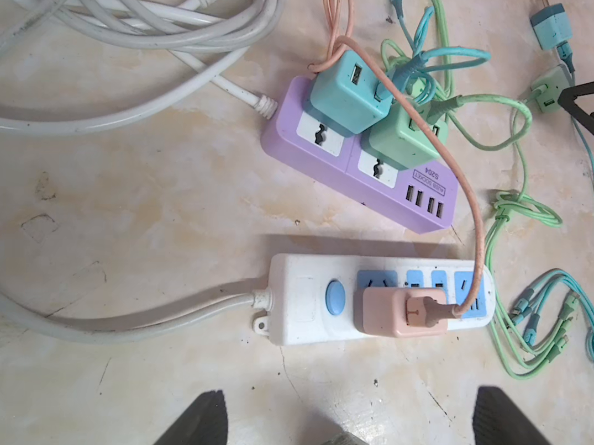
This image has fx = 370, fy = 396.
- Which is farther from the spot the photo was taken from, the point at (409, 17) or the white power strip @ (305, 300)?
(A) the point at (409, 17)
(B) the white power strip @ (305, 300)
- A
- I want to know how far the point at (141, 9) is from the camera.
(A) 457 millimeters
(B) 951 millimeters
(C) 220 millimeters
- C
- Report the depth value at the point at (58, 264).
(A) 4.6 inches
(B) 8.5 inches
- B
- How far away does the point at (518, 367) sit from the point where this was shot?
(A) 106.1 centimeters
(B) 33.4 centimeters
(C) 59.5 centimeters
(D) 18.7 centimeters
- B
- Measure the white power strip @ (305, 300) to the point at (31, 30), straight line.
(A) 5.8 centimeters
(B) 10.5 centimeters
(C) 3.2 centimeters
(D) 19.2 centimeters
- D
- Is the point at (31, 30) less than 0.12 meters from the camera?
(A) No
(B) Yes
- A
